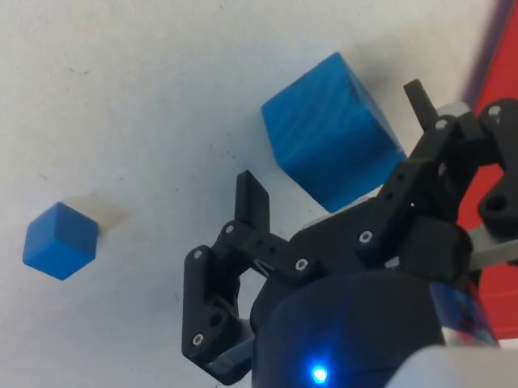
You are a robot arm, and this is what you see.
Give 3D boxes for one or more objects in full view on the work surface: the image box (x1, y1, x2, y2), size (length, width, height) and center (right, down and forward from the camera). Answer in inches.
blue wooden cube: [262, 53, 405, 212], [1.9, 1.8, 2.0], [1.5, -1.3, 9.8] in

